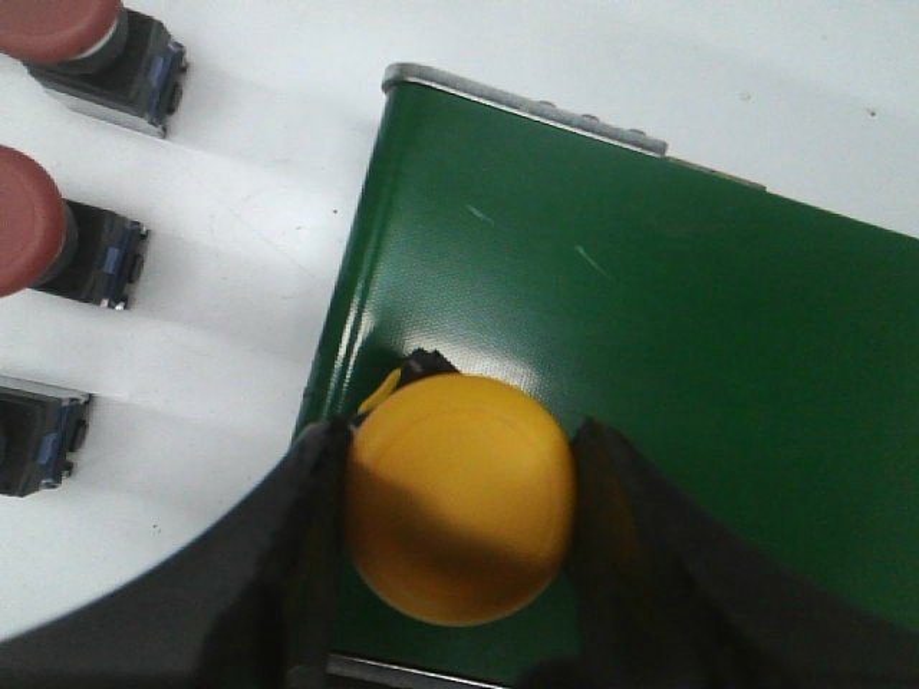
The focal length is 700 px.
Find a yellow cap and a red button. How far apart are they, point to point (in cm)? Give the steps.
Yellow cap: at (461, 503), depth ~ 11.4 cm
Red button: at (33, 216), depth ~ 17.1 cm
Offset in the image plane ~ 11.6 cm
Depth offset = 17.1 - 11.4 = 5.7 cm
Distance = sqrt(offset in the image plane**2 + depth offset**2) = sqrt(11.6**2 + 5.7**2) = 12.9 cm
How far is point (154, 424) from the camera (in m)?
0.244
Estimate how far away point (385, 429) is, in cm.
11.7
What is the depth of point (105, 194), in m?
0.245
